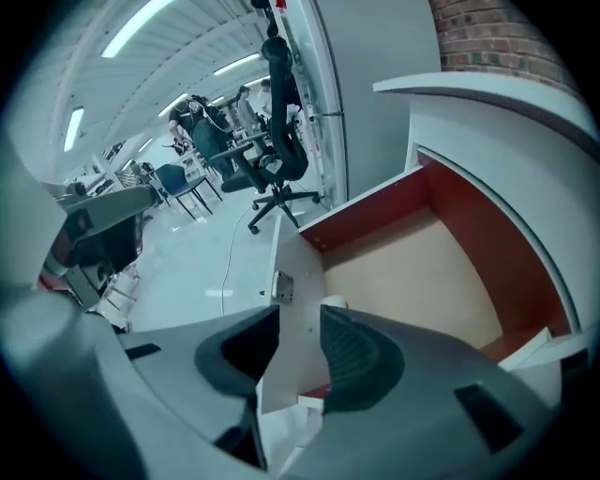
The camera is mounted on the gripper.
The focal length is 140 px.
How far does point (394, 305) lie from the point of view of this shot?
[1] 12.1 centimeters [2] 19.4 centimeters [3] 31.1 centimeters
2
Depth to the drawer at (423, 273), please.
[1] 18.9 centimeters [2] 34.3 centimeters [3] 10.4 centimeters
1
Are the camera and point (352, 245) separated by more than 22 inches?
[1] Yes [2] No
2
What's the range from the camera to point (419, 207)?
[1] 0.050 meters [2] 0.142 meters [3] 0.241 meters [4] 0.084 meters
3
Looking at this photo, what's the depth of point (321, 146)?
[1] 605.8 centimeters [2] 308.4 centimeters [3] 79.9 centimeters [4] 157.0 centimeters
3
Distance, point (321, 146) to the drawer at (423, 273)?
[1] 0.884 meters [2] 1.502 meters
1
